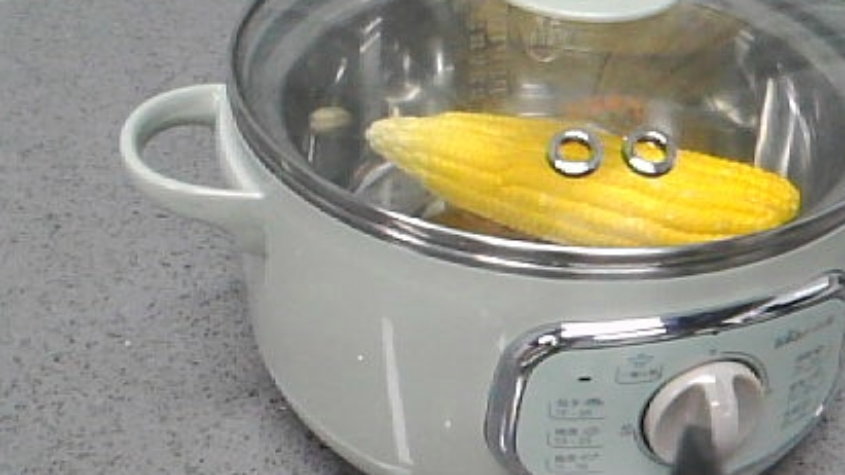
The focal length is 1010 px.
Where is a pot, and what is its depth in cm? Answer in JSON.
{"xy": [512, 377], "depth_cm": 29.0}
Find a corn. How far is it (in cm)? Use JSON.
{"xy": [482, 161], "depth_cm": 39.7}
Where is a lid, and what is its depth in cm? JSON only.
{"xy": [658, 138], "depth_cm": 38.8}
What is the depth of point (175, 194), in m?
0.311
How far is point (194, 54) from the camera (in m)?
0.616
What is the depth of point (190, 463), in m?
0.384
